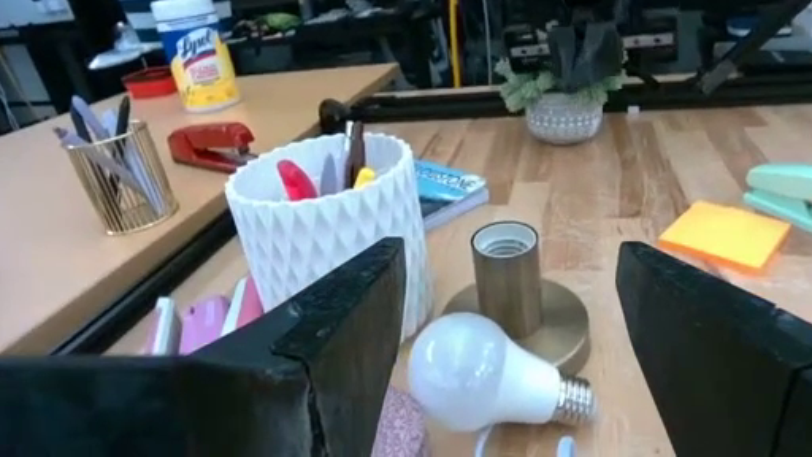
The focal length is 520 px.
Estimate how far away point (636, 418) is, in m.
0.268
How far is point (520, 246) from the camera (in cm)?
30.4
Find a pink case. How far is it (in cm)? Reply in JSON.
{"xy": [205, 314], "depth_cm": 35.4}
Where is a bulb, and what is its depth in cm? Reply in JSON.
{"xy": [484, 384], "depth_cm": 24.0}
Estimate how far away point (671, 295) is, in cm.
8.3
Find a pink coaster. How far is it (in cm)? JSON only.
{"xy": [406, 416], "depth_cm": 24.3}
